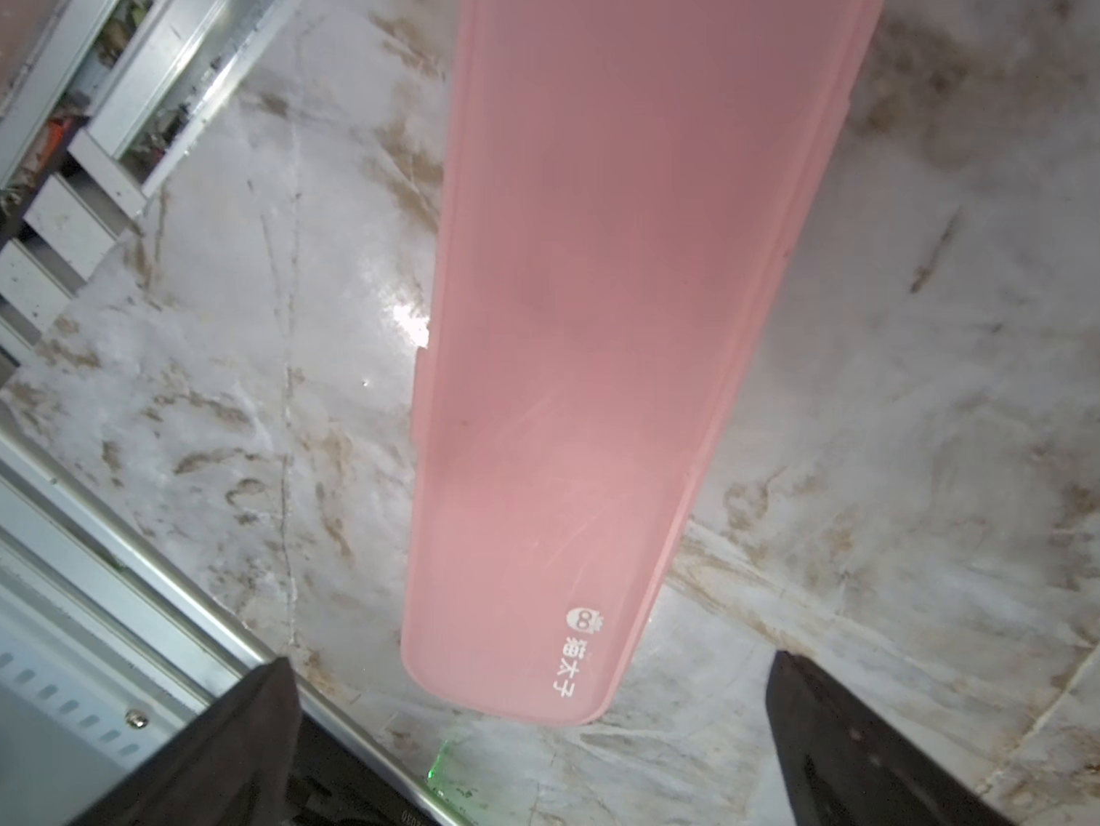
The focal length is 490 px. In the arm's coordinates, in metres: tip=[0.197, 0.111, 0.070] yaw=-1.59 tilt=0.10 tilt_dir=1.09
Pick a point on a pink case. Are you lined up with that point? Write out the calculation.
Pink case: at (654, 78)
Going straight down, the gripper lands at: (547, 525)
Gap right in the picture ≈ 0.020 m
Gap up in the picture ≈ 0.100 m
Picture right, in the arm's axes = (cos(yaw), sin(yaw)) = (cos(-1.59), sin(-1.59)) = (-0.019, -1.000)
Picture up, in the arm's axes = (-sin(yaw), cos(yaw)) = (1.000, -0.019)
Move = gap right × picture right + gap up × picture up = 0.020 × (-0.019, -1.000) + 0.100 × (1.000, -0.019) = (0.100, -0.022) m
Target = tip + move = (0.197, 0.111) + (0.100, -0.022) = (0.297, 0.089) m
Distance to move = √(0.100² + (-0.022)²) = 0.102 m
Lined up (within 0.02 m)? 0.102 ≥ 0.02, so no
